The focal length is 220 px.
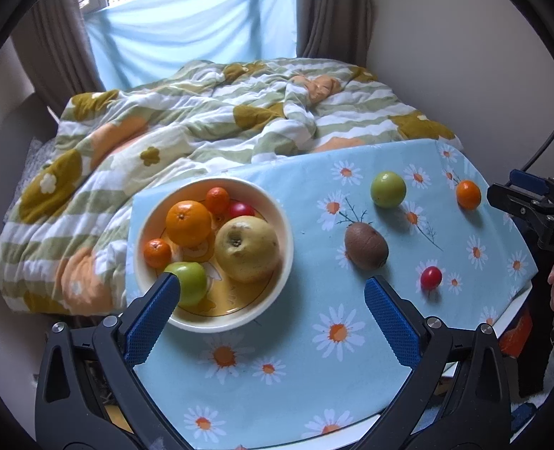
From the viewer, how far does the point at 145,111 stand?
627mm

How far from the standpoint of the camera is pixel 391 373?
7.77 inches

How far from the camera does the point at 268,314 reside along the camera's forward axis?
0.795 ft

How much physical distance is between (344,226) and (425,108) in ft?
3.286

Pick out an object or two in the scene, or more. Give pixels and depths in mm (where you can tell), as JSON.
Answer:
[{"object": "kiwi", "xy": [366, 245], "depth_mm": 246}, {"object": "small red tomato", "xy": [431, 277], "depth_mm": 231}, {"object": "green apple", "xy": [388, 189], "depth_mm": 276}, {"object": "orange", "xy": [468, 194]}, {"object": "cream bowl", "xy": [275, 279], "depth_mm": 238}]

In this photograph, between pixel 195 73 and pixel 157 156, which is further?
pixel 195 73

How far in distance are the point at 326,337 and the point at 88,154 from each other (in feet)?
2.802

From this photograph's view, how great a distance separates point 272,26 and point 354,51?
22.20 inches

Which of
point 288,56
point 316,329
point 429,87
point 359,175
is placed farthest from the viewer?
point 288,56

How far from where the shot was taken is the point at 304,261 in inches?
10.79

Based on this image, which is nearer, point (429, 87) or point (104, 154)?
point (104, 154)

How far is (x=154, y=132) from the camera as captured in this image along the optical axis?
606 mm

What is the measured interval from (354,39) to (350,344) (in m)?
1.576

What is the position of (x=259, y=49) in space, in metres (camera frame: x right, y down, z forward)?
(-0.110, -1.144, 1.103)

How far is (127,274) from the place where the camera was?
10.03 inches

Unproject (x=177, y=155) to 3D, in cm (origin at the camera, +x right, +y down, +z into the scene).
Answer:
(-31.3, -21.5, 61.2)

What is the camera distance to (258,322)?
0.778 feet

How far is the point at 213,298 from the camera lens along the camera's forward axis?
24.4 centimetres
